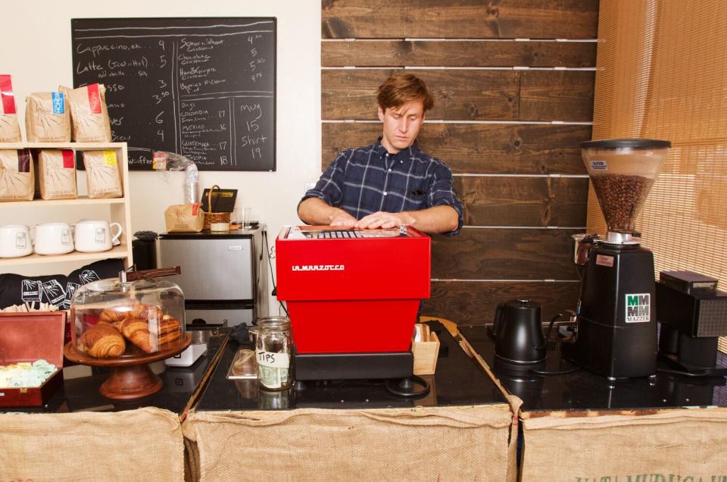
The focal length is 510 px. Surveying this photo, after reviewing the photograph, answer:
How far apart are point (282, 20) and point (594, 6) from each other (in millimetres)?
1884

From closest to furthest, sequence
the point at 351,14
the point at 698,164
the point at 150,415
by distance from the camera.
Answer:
the point at 150,415 < the point at 698,164 < the point at 351,14

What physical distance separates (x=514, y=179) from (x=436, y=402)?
7.40 ft

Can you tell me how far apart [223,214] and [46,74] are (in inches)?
59.7

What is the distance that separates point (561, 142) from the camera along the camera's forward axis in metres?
3.12

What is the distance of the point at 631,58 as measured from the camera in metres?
2.65

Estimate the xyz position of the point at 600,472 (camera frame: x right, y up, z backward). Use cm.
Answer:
(53, -51, -113)

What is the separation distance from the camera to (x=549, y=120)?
3102 millimetres

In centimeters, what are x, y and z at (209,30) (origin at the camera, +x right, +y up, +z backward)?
(-95, 130, -313)

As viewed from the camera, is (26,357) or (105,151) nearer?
(26,357)

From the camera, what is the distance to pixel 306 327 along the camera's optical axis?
116 cm

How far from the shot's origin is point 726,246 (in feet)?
6.13

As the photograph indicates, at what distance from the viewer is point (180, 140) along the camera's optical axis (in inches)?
126

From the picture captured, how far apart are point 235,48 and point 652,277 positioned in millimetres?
2727

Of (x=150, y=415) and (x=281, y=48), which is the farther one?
(x=281, y=48)

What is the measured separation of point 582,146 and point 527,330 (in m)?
0.54

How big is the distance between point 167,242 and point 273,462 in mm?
1852

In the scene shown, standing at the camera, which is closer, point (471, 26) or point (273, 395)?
point (273, 395)

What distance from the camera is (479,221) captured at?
10.3 ft

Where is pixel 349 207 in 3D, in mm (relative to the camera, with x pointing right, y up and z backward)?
(-65, 157, -2355)

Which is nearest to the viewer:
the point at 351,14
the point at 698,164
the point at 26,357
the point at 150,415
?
the point at 150,415

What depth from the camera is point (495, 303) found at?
10.5ft

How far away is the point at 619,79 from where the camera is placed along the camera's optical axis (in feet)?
9.15
